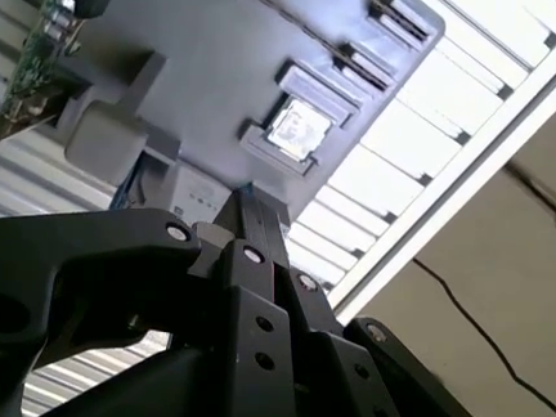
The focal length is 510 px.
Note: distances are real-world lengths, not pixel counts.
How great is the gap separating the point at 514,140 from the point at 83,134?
0.31 meters

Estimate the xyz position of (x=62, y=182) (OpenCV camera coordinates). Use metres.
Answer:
(-0.164, -0.020, 0.373)

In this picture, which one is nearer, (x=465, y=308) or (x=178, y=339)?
(x=178, y=339)

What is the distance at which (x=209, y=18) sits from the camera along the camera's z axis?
0.32m

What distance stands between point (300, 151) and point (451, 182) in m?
0.12

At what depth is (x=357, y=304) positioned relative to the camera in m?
0.45

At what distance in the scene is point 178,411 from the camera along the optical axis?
2.80 inches

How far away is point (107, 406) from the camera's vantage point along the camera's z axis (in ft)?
0.21

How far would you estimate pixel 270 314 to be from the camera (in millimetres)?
95

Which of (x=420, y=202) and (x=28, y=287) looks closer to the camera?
(x=28, y=287)

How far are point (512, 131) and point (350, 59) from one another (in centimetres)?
13.6

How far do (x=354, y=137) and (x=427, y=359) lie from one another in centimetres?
138.4

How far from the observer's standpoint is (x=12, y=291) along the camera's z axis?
68 mm

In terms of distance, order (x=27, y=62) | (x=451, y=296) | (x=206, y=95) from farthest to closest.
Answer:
(x=451, y=296) > (x=206, y=95) > (x=27, y=62)

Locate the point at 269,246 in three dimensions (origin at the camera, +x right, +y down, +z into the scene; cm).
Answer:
(-0.2, 1.0, 13.5)

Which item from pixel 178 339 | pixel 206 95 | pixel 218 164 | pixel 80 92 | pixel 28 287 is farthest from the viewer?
pixel 218 164

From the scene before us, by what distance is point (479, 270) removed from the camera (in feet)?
4.73

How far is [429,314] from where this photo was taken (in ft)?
4.92

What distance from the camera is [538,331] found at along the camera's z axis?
157.2 centimetres

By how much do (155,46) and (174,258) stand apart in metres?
0.26

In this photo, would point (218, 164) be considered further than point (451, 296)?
No

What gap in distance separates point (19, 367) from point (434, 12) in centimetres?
33.5

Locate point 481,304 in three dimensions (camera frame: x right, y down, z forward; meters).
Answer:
(0.579, 0.276, 1.501)
